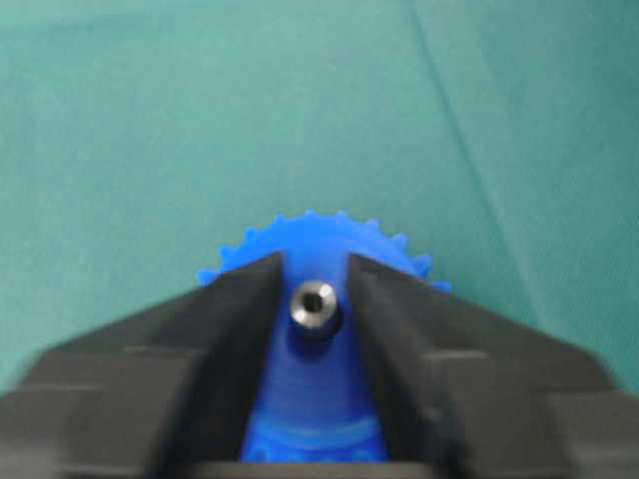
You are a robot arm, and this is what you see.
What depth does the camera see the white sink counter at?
not in this picture
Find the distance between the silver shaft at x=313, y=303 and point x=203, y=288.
around 3.9 cm
